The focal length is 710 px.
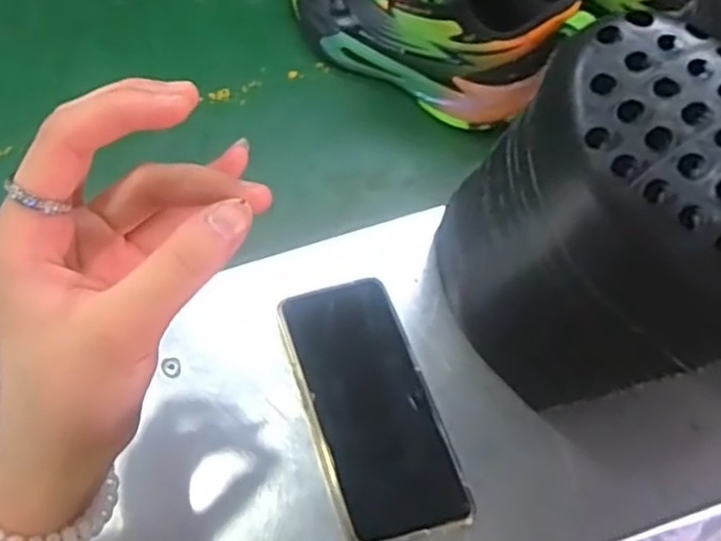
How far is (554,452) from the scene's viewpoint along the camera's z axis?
49.4 centimetres

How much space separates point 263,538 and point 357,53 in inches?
15.54

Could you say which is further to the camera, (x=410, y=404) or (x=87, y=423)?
(x=410, y=404)

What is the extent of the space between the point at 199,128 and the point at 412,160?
0.18 metres

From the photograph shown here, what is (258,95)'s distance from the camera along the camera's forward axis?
603 mm

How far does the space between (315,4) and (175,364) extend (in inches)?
13.57

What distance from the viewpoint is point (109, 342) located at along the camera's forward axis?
0.20m

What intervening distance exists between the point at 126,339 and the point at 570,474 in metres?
0.36

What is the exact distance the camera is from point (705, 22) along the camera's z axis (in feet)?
1.32

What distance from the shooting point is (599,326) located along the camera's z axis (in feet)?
1.32

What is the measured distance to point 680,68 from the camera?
1.117ft

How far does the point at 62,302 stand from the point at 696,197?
10.07 inches

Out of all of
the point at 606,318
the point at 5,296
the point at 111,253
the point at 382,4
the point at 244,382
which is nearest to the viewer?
the point at 5,296

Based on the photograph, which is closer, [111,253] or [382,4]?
[111,253]

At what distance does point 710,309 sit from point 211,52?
0.44 meters

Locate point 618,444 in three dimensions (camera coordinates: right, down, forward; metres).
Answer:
(0.150, 0.107, 0.505)

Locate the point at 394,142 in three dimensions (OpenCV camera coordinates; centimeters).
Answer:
(2.2, -10.7, 61.3)

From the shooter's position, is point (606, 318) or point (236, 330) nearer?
point (606, 318)

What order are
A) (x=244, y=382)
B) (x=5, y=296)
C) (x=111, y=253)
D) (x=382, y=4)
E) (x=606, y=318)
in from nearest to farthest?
(x=5, y=296) → (x=111, y=253) → (x=606, y=318) → (x=244, y=382) → (x=382, y=4)

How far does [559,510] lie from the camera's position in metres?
0.49

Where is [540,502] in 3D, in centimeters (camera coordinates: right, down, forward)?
(10.0, 14.0, 48.4)

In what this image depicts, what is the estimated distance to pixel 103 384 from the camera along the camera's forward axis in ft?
0.66

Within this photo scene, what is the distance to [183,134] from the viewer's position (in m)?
0.56
